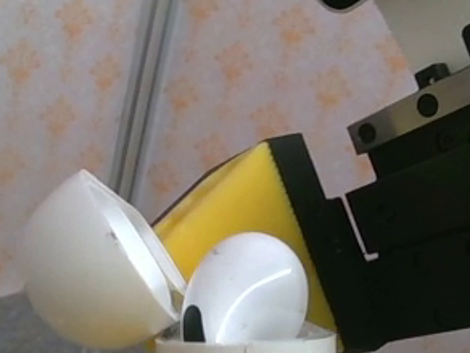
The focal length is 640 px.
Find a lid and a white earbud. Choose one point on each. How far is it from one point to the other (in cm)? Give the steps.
Lid: at (107, 286), depth ≈ 7.1 cm
White earbud: at (248, 286), depth ≈ 7.3 cm
Difference across the image ≈ 1.6 cm
Depth difference = 7.3 - 7.1 = 0.2 cm
Straight-line distance = √(difference across the image² + depth difference²) = √(1.6² + 0.2²) = 1.6 cm
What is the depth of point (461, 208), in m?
0.154
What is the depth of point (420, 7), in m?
0.159
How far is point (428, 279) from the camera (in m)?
0.162
